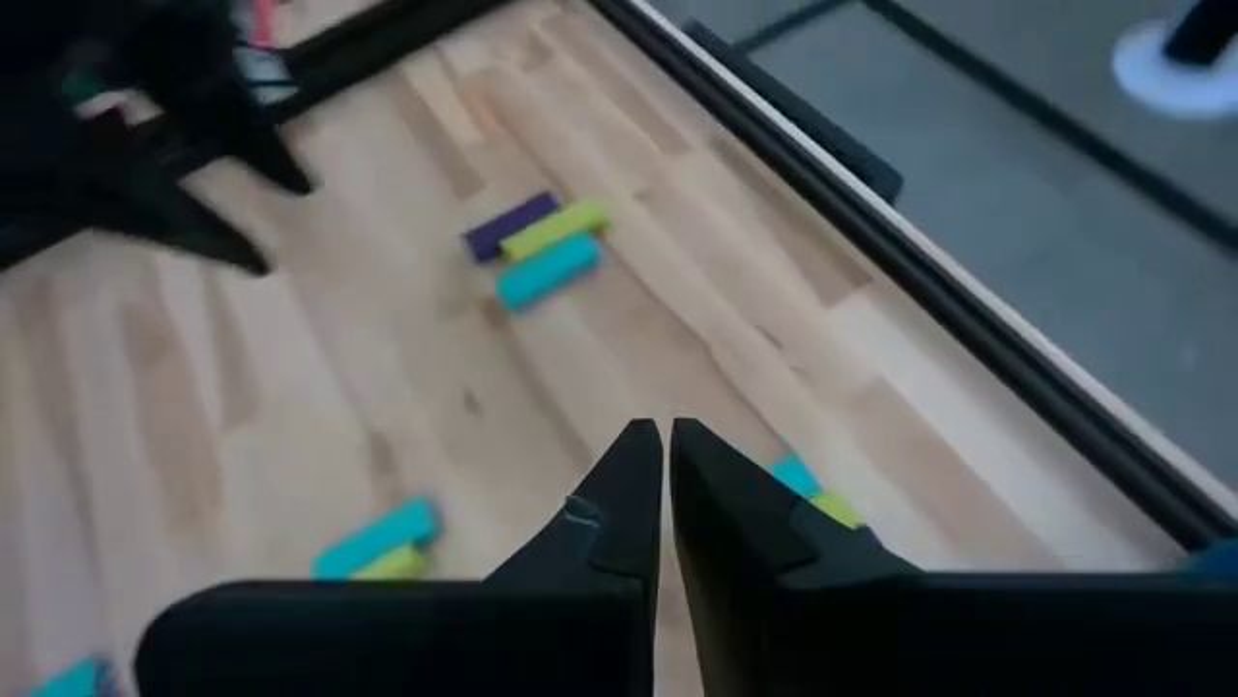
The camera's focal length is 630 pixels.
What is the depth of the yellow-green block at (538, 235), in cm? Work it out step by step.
Real span: about 7.9 cm
Endpoints: (503, 250), (603, 209)
Span in the image = sqrt((603 - 503)^2 + (250 - 209)^2) = 108 px
Distance from the camera = focal length * real span / span in the image = 630 * 7.9 / 108 = 46.1 cm
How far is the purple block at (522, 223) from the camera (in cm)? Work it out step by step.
Real span: about 7.5 cm
Endpoints: (470, 251), (559, 204)
Span in the image = sqrt((559 - 470)^2 + (251 - 204)^2) = 101 px
Distance from the camera = focal length * real span / span in the image = 630 * 7.5 / 101 = 46.8 cm
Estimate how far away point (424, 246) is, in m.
0.492
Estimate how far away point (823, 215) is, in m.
0.449
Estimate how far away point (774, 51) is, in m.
1.754
